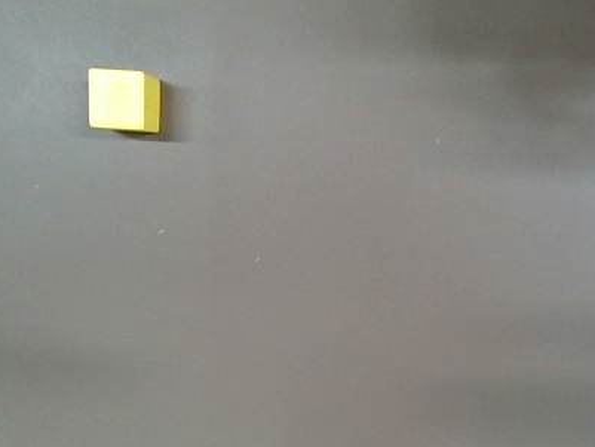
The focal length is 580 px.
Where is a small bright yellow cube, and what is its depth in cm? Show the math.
Pixel: (123, 97)
Endpoints: (90, 99), (159, 102)
Size in the image = sqrt((159 - 90)**2 + (102 - 99)**2) = 69 px
Physical size ~ 6.1 cm
Distance from the camera = focal length * physical size / size in the image = 580 * 6.1 / 69 = 51.3 cm
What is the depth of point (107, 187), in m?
0.56
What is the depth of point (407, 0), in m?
0.52
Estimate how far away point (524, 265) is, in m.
0.57
